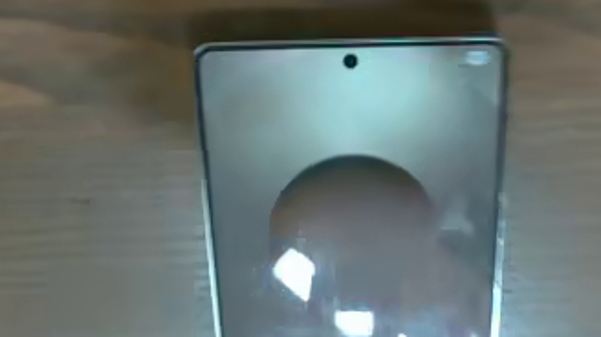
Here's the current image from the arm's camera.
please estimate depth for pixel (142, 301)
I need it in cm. Approximately 17 cm.
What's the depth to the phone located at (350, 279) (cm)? Approximately 16 cm.
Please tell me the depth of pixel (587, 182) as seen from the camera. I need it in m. Approximately 0.16 m.
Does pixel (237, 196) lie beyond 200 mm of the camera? Nope.
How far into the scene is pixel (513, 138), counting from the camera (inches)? Approximately 6 in.
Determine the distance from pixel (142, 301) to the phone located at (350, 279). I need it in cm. Approximately 6 cm.
